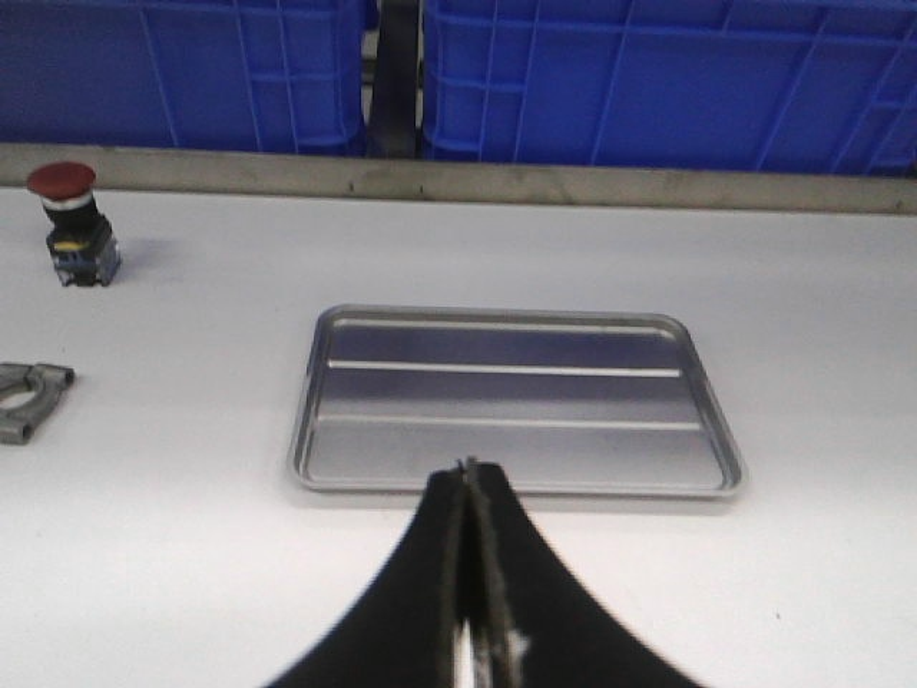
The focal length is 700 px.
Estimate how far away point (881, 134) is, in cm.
53.6
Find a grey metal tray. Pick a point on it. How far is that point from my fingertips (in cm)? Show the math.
Where the fingertips would meet: at (468, 519), depth ≈ 11.7 cm
Grey metal tray: at (588, 404), depth ≈ 39.9 cm
Ahead = object depth - fingertip depth = 39.9 - 11.7 = 28.2 cm
Right of the fingertips ≈ 7.0 cm
Down from the fingertips ≈ 1.1 cm
Distance = sqrt(ahead^2 + right^2 + down^2) = sqrt(28.2^2 + 7.0^2 + 1.1^2) = 29.1 cm
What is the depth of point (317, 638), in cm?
29.3
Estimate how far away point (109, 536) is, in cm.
32.6
